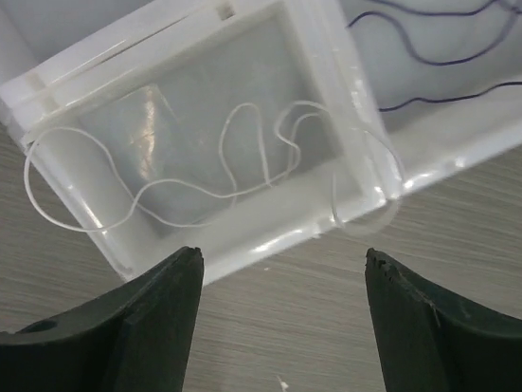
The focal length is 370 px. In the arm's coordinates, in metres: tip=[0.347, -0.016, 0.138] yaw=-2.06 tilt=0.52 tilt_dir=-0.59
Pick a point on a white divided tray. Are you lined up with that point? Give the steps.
White divided tray: pixel (144, 65)
Where the gripper would land: (274, 176)
Offset right in the picture ≈ -0.059 m
Offset up in the picture ≈ 0.072 m
Picture right, in the arm's axes = (cos(yaw), sin(yaw)) = (cos(-2.06), sin(-2.06)) = (-0.470, -0.883)
Picture up, in the arm's axes = (-sin(yaw), cos(yaw)) = (0.883, -0.470)
Move = offset right × picture right + offset up × picture up = -0.059 × (-0.470, -0.883) + 0.072 × (0.883, -0.470) = (0.091, 0.018) m
New position = tip + move = (0.347, -0.016) + (0.091, 0.018) = (0.438, 0.002) m
Length of the move = √(0.091² + 0.018²) = 0.093 m
Lined up (within 0.02 m)? 0.093 ≥ 0.02, so no
